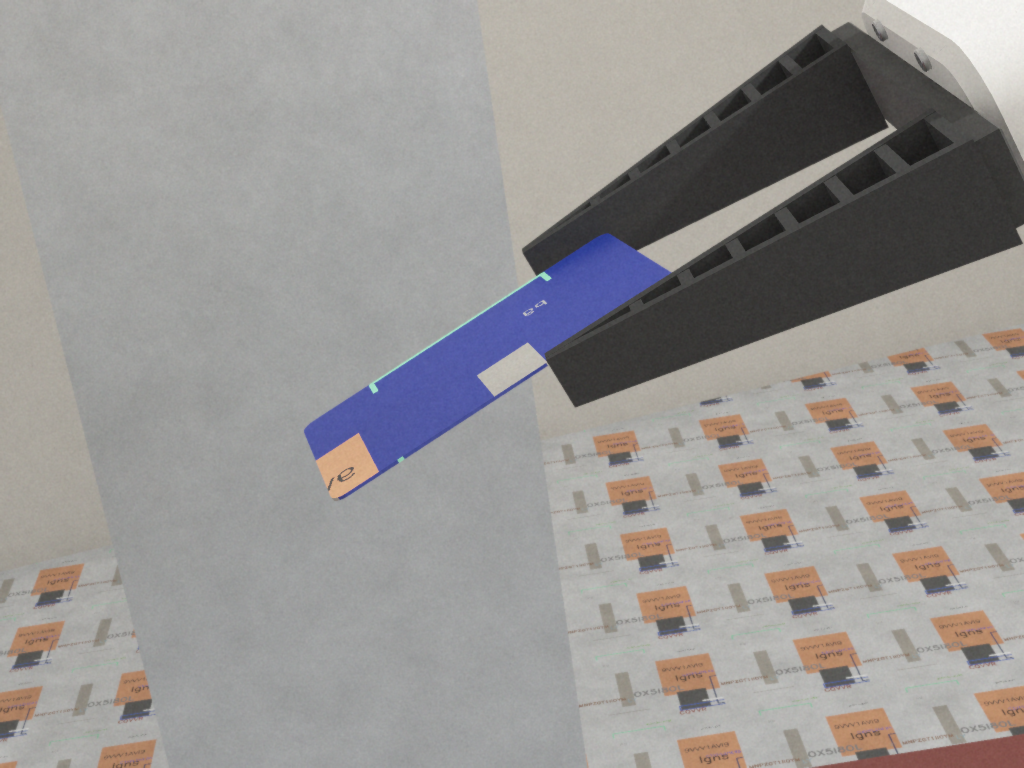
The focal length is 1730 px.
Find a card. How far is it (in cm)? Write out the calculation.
Location: (473, 364)
Edges: (318, 466), (643, 255)
Span in pixels = sqrt((643 - 318)^2 + (466 - 255)^2) = 387 px
Physical span ≈ 8.6 cm
Distance = focal length * physical span / span in pixels = 1730 * 8.6 / 387 = 38.4 cm
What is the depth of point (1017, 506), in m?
2.618
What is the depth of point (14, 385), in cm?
278.8
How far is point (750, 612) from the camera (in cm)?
244.2
